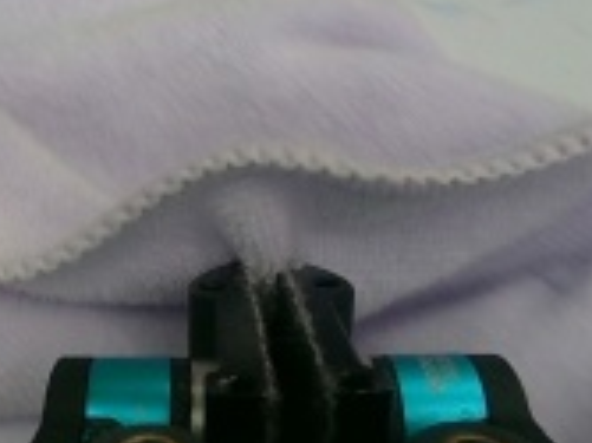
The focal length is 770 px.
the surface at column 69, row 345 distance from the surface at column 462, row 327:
3 inches
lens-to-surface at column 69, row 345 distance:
5 inches
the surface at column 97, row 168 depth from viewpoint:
5 inches
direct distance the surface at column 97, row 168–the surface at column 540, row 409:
4 inches
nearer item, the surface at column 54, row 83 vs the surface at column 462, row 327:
The surface at column 54, row 83
